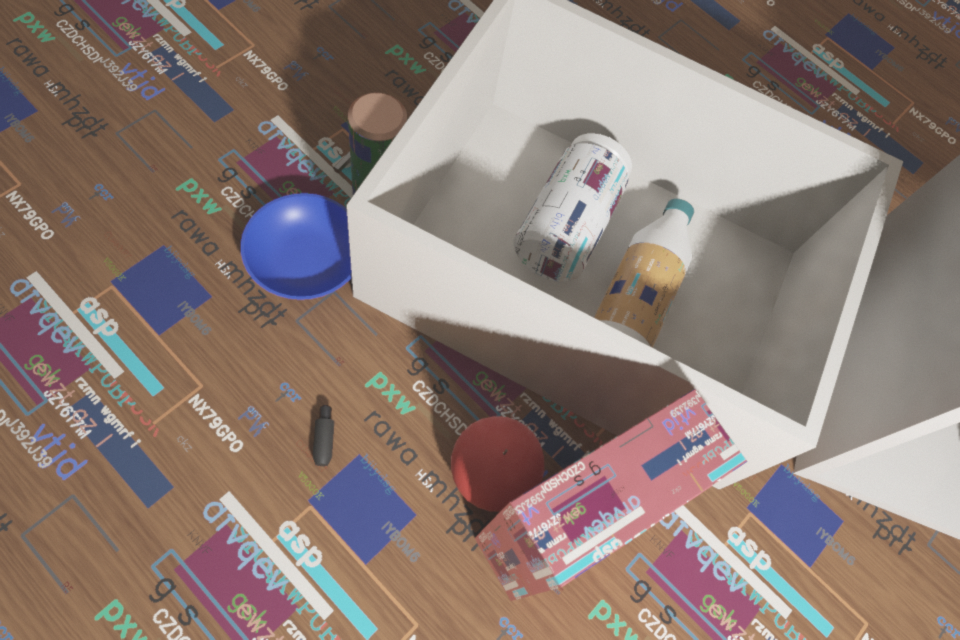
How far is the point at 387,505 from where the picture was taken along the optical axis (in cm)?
65.5

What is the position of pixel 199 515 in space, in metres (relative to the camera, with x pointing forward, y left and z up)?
(0.632, 0.242, -0.168)

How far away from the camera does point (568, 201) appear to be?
714 mm

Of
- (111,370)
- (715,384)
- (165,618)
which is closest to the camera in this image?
(715,384)

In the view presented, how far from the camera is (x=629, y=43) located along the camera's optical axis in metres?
0.686

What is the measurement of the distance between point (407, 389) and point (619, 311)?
0.214 metres

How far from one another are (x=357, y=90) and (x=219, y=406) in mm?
388

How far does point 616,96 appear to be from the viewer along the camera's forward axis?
74.7 cm

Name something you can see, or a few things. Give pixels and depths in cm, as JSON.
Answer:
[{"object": "bottle", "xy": [649, 275], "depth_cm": 70.6}, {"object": "box", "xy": [608, 498], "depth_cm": 48.5}]

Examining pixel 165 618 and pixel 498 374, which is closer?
pixel 165 618

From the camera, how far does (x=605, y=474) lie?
491 mm

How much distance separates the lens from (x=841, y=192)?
2.342 ft

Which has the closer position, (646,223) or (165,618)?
(165,618)

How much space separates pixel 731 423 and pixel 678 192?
333 millimetres

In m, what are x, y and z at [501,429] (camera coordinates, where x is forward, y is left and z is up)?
(0.622, -0.018, -0.093)

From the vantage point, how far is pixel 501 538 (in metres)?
0.551

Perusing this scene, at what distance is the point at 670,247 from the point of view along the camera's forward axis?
72.2cm

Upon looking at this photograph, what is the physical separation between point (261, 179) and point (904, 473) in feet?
2.331
